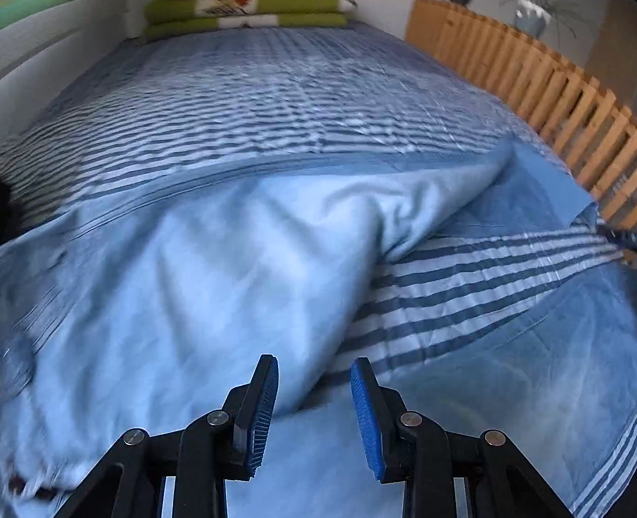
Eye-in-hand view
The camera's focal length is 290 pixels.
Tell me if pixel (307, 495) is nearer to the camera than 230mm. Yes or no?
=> yes
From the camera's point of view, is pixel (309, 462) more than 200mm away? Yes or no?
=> no
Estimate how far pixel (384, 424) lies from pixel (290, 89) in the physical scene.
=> It's about 478mm.
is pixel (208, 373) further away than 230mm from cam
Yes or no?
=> no
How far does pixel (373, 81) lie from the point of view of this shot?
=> About 481mm.
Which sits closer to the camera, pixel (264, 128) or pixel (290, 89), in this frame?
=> It looks like pixel (264, 128) is nearer.
